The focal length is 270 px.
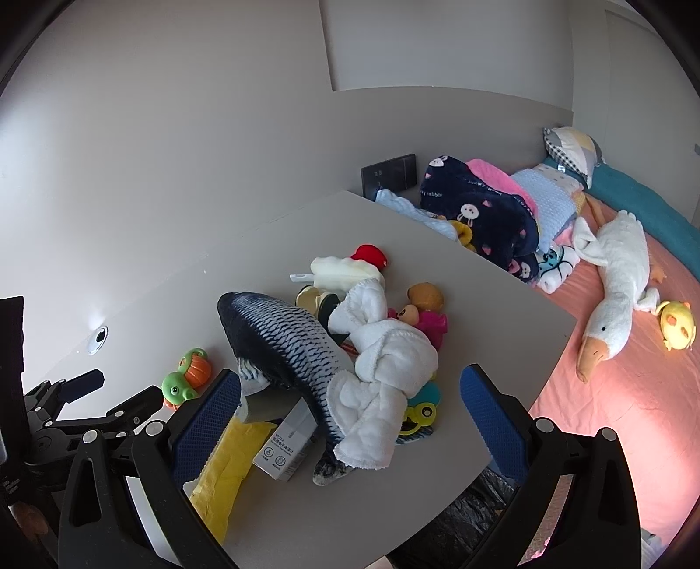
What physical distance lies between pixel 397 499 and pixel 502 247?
465mm

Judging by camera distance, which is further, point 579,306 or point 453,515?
point 579,306

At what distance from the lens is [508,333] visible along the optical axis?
0.256m

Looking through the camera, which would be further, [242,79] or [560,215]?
[560,215]

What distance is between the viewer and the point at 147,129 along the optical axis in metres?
0.249

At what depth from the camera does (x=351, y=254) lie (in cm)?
37.9

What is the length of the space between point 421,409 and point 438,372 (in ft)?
0.187

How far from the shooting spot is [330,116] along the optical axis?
0.421m

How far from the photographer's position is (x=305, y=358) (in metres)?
0.189

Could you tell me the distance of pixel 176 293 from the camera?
36.8cm

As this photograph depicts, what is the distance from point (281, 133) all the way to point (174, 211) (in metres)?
0.221

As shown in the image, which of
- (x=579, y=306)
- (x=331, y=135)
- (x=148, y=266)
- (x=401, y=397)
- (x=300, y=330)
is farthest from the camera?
(x=579, y=306)

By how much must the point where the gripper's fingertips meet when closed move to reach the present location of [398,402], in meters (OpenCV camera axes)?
(0.030, 0.033, 0.032)

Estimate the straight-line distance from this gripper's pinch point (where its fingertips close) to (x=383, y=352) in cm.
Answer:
5.0

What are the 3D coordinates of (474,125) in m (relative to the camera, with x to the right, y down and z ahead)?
(0.400, -0.541, 0.667)

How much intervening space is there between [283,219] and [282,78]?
26.5 centimetres

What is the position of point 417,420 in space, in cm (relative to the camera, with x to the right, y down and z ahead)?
(5.2, 9.8, 18.8)

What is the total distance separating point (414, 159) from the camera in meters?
0.596

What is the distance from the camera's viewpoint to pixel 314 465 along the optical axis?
19.1cm

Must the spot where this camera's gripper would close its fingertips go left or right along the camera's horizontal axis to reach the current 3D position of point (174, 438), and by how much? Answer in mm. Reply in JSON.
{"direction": "left", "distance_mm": 54}

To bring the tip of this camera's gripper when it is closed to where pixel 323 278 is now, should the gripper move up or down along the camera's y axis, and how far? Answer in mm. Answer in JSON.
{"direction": "up", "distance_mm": 55}

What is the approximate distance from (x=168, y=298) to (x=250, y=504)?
0.337 m

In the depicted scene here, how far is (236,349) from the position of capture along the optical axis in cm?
19.6

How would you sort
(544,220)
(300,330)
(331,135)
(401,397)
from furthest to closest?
(544,220)
(331,135)
(300,330)
(401,397)

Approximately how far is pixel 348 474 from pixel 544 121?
1.774 m

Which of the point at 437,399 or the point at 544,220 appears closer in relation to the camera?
the point at 437,399

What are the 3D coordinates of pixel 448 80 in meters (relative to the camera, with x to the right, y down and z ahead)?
(0.266, -0.577, 0.515)
